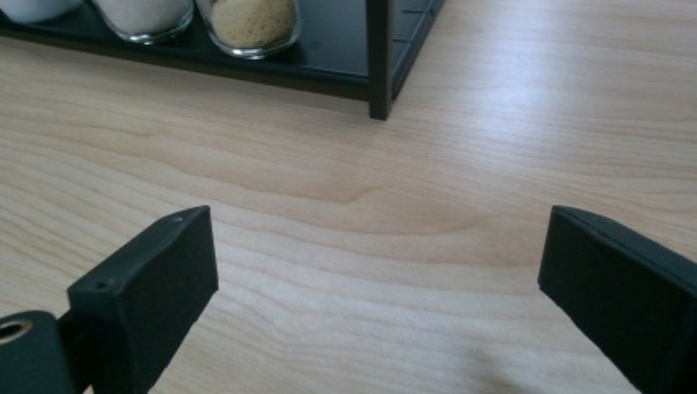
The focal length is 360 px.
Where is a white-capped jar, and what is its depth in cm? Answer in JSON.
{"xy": [255, 27], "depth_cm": 20.1}
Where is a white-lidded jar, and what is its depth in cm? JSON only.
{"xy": [147, 20], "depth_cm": 23.1}
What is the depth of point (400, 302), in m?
0.133
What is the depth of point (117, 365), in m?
0.061
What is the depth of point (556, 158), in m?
0.171
